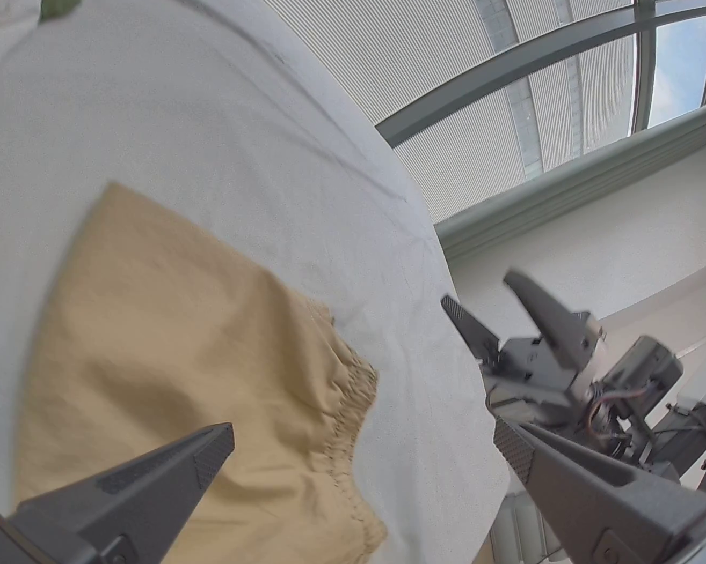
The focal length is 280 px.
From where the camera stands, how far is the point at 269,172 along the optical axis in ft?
1.032

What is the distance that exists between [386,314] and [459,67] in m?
1.258

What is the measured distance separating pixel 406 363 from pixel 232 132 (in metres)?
0.396

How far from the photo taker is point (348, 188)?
50.8 cm

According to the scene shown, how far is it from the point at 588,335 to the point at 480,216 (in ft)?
5.256

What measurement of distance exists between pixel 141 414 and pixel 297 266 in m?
0.212

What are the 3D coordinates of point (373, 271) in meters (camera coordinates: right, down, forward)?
(0.034, -0.017, 0.455)

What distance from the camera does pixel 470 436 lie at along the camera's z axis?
0.553 m

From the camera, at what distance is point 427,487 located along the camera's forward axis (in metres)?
0.323

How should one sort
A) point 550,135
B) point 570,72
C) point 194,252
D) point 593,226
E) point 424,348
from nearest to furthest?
point 194,252 → point 424,348 → point 570,72 → point 550,135 → point 593,226

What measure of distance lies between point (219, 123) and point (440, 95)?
1193 mm

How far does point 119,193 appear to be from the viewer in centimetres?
11.9

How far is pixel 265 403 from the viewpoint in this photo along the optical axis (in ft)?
0.546

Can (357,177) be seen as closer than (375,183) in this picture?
Yes

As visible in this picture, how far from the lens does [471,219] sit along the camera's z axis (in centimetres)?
156.9

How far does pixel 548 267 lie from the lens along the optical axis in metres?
1.575

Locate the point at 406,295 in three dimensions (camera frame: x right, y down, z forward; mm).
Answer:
(105, 27, 540)

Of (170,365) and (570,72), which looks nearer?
(170,365)

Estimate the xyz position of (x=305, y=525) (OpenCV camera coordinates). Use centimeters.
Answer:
(-2.9, 14.7, 13.2)

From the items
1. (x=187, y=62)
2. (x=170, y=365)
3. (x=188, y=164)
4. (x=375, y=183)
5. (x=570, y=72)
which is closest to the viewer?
(x=170, y=365)

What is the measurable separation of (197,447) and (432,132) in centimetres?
143.7

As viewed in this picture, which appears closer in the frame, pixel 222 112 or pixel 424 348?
pixel 222 112

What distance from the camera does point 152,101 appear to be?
0.195 meters
